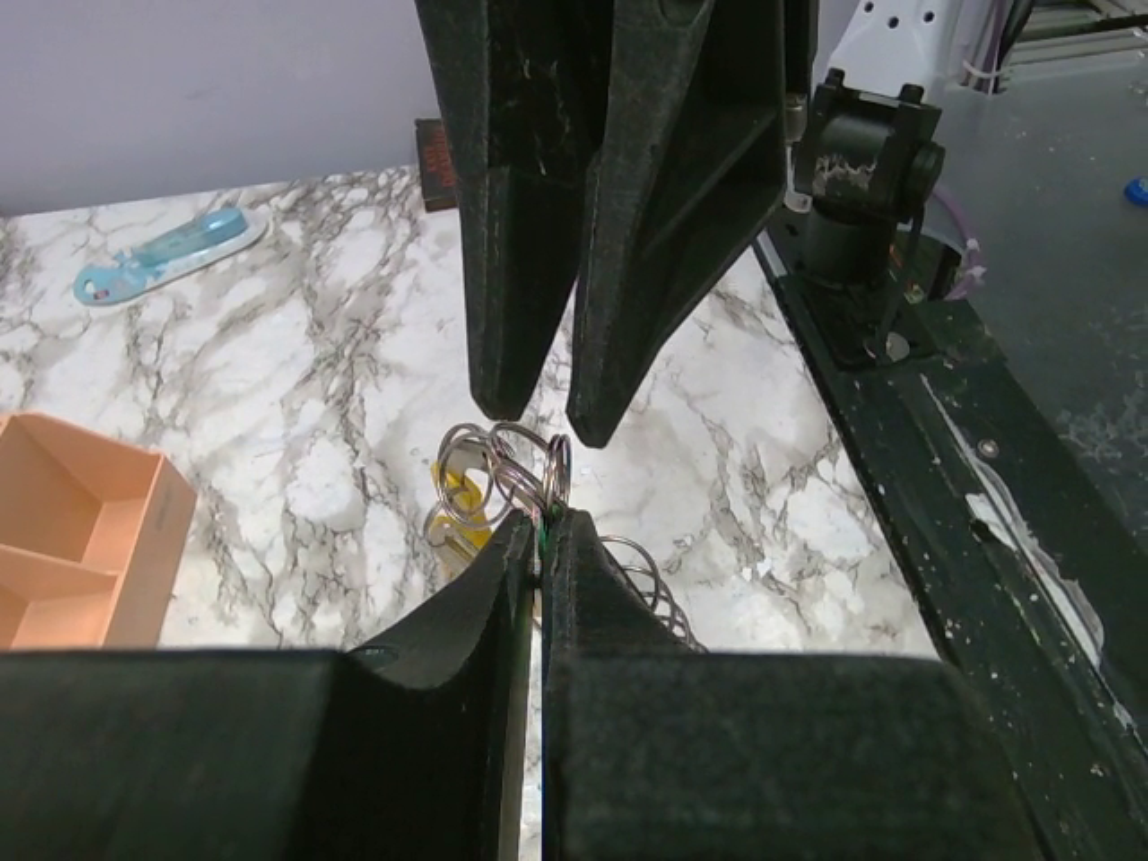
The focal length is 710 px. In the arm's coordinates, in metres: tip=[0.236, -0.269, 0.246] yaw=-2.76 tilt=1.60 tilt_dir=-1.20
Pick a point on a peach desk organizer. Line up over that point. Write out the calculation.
Peach desk organizer: at (97, 506)
Going straight down, the gripper lands at: (612, 812)
Error right in the image: about -0.319 m
Error up in the image: about 0.182 m
Image right, in the arm's axes = (cos(yaw), sin(yaw)) = (cos(-2.76), sin(-2.76)) = (-0.928, -0.372)
Image up, in the arm's axes = (-sin(yaw), cos(yaw)) = (0.372, -0.928)
Move = error right * image right + error up * image up = -0.319 * (-0.928, -0.372) + 0.182 * (0.372, -0.928) = (0.364, -0.050) m
New position = tip + move = (0.236, -0.269) + (0.364, -0.050) = (0.600, -0.319) m
Distance to move = sqrt(0.364^2 + (-0.050)^2) = 0.367 m
Lined up before moving (within 0.02 m)? 0.367 >= 0.02, so no
